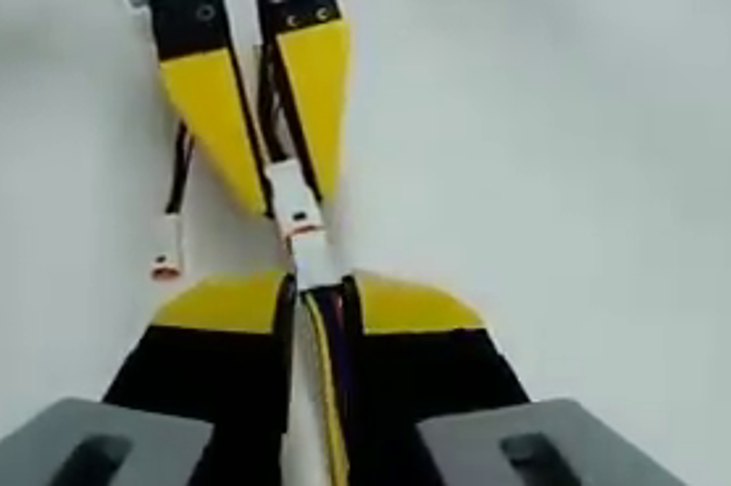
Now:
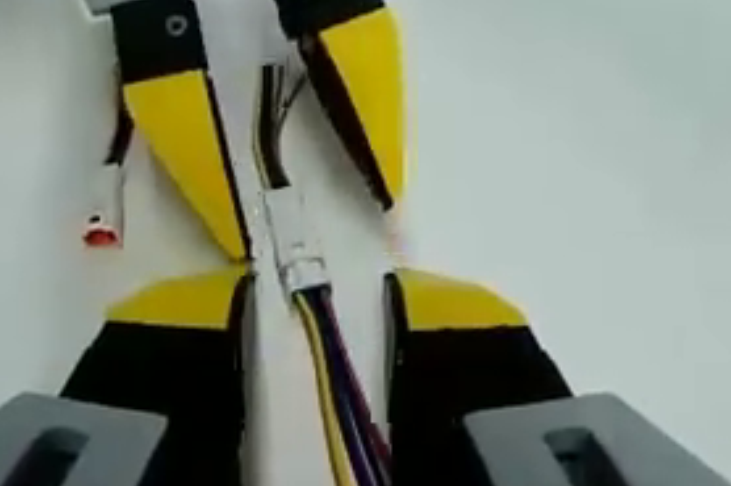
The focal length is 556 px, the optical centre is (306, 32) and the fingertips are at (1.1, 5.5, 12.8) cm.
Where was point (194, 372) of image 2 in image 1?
[239, 377]
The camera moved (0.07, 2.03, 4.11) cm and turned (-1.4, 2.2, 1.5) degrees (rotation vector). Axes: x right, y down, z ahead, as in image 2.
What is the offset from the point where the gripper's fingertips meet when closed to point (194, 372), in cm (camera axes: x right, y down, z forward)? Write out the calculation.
Match in image 1: (239, 377)
Lens distortion: too large to triangulate
Estimated depth ≈ 7.3 cm
Right of the camera ≈ -1.7 cm
Down from the camera ≈ 5.3 cm
Offset = (right, down, depth) - fingertips = (-1.7, 5.3, 7.3) - (1.1, 5.5, 12.8) = (-2.8, -0.2, -5.5) cm
Is that point where the fingertips would close? no
